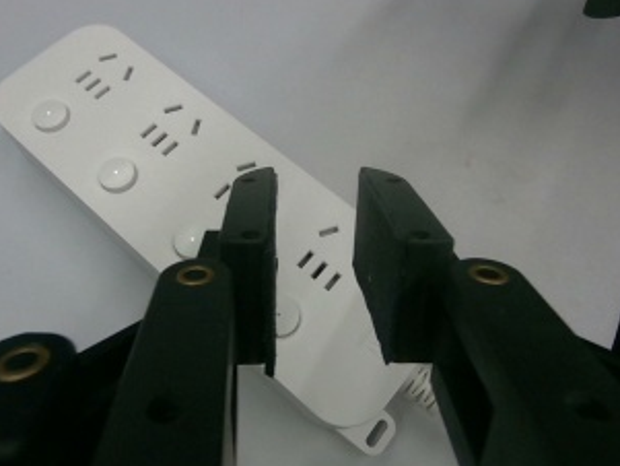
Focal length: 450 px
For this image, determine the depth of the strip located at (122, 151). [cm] 17.7
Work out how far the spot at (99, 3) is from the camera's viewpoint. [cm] 24.7
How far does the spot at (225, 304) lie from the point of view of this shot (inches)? 2.8
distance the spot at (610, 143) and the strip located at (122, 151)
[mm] 237
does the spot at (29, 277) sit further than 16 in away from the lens no
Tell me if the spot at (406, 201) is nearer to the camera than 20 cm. yes
